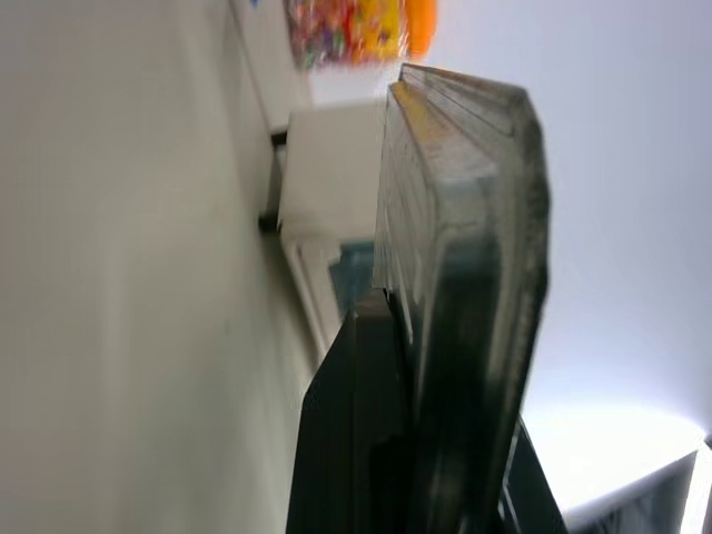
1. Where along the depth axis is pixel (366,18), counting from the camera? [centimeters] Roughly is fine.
The camera is 49 cm from pixel (366,18).
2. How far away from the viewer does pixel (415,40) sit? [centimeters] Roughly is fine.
Maybe 53 cm.
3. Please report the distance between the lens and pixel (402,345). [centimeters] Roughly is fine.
About 7 cm.
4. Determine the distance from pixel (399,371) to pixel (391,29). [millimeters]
Looks like 532 mm.
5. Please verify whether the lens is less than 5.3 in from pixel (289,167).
No
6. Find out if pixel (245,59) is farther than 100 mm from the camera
Yes
